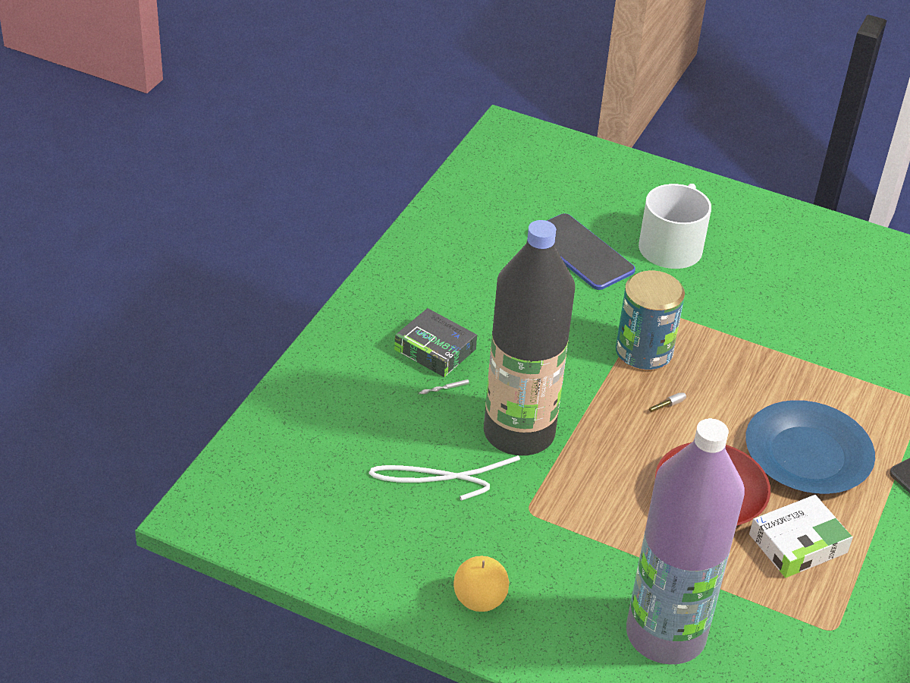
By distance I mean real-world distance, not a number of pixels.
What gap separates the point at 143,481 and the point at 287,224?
28.63 inches

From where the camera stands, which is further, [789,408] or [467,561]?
[789,408]

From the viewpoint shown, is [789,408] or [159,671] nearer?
[789,408]

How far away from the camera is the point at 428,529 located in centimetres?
183.3

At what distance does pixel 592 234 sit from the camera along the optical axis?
7.334 feet

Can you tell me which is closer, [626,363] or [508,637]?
[508,637]

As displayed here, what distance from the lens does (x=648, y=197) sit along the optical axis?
2.189 m

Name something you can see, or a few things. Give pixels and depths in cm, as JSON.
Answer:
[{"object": "bottle", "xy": [685, 549], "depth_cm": 158.8}]

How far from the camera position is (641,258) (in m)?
2.215

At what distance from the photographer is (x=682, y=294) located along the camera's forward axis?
6.537ft

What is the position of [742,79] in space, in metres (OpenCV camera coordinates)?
(0.659, -0.600, 3.690)

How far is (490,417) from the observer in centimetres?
191.5

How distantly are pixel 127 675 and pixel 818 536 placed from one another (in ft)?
3.625

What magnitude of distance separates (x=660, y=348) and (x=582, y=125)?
1.574 meters

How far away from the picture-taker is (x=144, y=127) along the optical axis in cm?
342.9

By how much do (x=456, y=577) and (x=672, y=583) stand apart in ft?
0.800

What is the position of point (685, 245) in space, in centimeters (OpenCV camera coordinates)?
(31.2, -13.0, 217.6)

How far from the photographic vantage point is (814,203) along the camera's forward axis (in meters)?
3.248
